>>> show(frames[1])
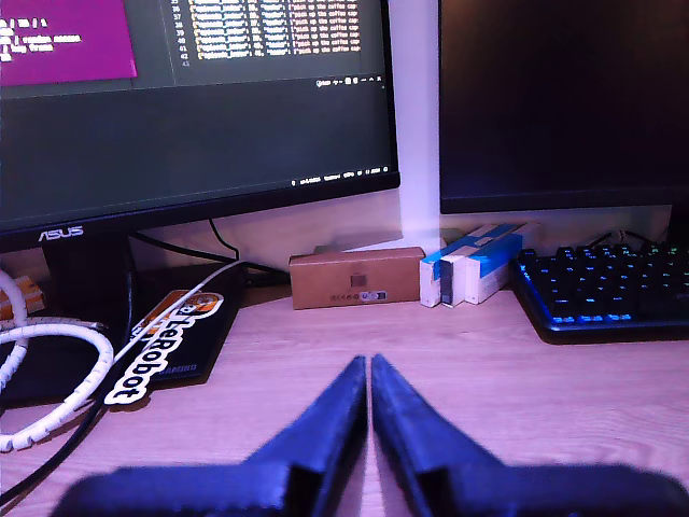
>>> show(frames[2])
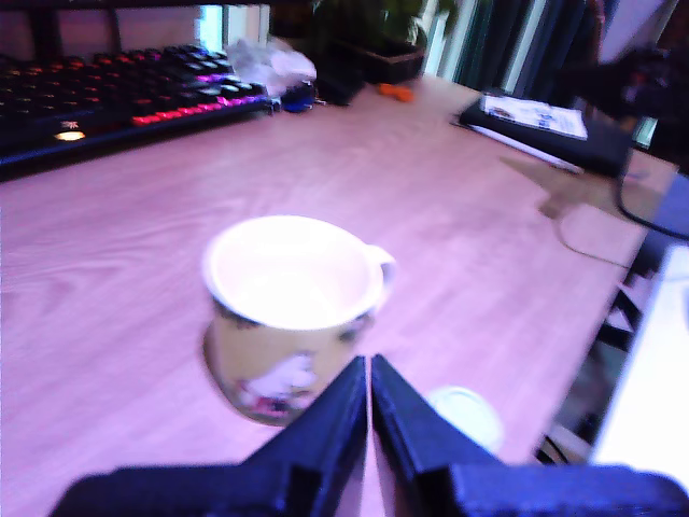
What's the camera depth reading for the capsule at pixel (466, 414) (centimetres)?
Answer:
about 22.5 cm
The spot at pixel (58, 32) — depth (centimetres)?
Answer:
about 49.8 cm
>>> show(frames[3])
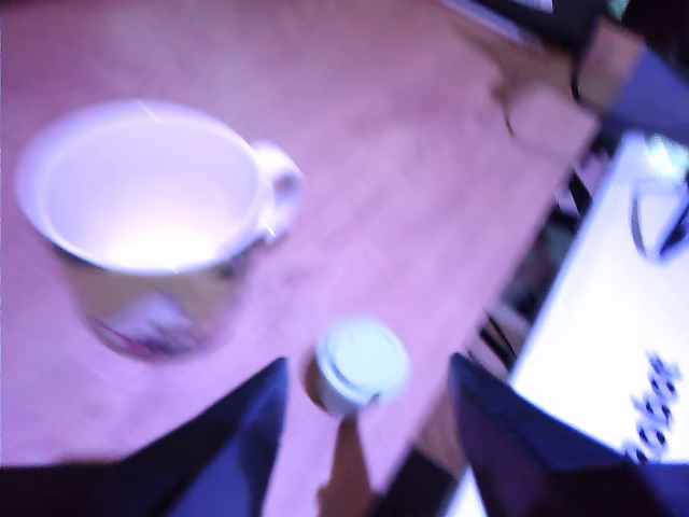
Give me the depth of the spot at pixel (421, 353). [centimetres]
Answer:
about 24.9 cm
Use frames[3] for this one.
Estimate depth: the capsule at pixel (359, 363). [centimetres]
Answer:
about 19.1 cm
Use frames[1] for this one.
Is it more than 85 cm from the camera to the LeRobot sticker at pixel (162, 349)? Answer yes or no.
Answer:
no
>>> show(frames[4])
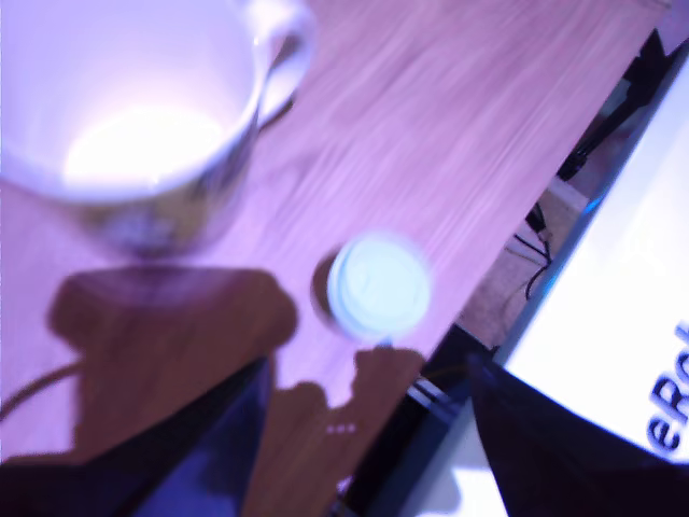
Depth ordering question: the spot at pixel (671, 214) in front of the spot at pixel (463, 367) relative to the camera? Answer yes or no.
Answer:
no
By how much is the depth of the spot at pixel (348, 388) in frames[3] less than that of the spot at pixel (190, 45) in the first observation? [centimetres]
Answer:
18.3 cm
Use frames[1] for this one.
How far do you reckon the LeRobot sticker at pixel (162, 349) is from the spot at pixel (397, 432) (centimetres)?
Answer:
about 37.0 cm
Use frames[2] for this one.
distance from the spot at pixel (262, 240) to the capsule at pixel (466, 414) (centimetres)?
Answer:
about 13.4 cm
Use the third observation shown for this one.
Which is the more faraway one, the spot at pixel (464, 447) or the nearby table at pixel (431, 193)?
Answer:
the nearby table at pixel (431, 193)
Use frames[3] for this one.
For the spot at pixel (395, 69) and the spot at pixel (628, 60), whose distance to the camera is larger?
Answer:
the spot at pixel (628, 60)
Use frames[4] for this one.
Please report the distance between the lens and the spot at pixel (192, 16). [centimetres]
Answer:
about 15.6 cm
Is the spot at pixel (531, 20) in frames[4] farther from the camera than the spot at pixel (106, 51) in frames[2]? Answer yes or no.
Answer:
no
